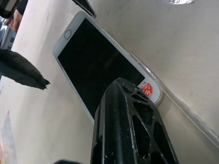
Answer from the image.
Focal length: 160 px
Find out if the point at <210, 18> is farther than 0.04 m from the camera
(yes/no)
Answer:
Yes
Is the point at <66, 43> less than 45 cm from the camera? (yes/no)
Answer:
Yes
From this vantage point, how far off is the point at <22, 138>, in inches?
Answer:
I'd estimate 10.3 in.
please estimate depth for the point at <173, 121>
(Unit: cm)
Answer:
It's about 9.5 cm away.
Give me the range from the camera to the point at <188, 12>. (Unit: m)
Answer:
Depth: 0.102 m.
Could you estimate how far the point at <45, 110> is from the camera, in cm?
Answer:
I'd say 21.8 cm.
